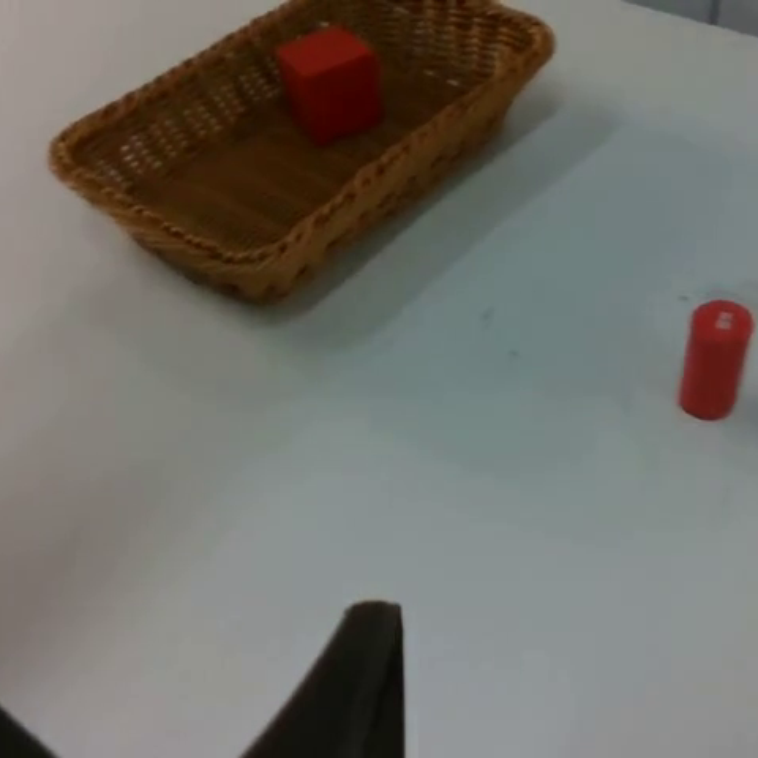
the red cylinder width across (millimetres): 27
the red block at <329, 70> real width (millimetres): 61
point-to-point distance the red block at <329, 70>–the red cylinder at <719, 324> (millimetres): 306
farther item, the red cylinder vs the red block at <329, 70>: red block
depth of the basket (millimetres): 642
